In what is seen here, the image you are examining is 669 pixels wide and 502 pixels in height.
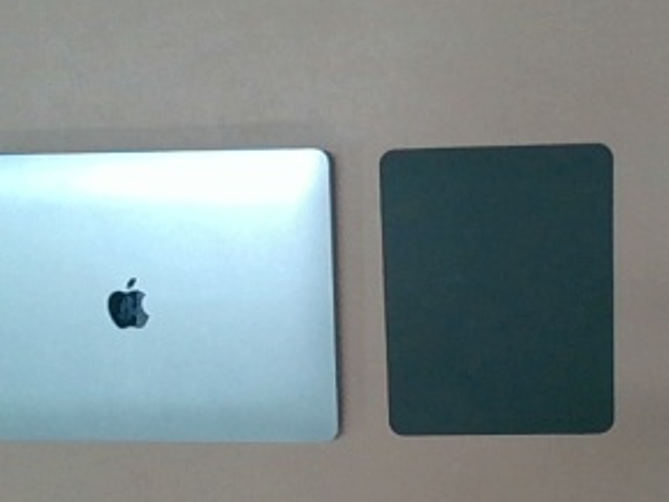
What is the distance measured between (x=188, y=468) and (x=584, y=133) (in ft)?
1.249

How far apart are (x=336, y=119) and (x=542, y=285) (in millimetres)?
187

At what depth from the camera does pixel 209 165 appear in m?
0.652

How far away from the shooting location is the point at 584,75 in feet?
2.003

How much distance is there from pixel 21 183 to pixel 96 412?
174mm

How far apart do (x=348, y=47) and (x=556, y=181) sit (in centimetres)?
17.3

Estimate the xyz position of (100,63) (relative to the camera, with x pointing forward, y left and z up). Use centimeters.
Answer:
(66.8, 16.3, 13.2)

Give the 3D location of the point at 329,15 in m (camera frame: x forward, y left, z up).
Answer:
(0.637, 0.001, 0.163)

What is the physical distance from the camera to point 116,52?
0.665 m

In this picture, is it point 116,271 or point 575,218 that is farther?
point 116,271

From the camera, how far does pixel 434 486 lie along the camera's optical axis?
0.654 meters

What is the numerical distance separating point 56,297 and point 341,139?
9.35 inches

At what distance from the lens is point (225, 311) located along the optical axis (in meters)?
0.659

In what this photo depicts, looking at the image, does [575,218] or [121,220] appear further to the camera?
[121,220]

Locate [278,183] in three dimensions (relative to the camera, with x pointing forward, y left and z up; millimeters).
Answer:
(644, 37, 46)

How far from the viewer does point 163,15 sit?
0.657 meters

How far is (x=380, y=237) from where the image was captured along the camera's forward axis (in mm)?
644

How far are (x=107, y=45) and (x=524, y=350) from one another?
367mm

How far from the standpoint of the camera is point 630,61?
60.4 centimetres

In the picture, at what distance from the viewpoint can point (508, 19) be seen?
616mm
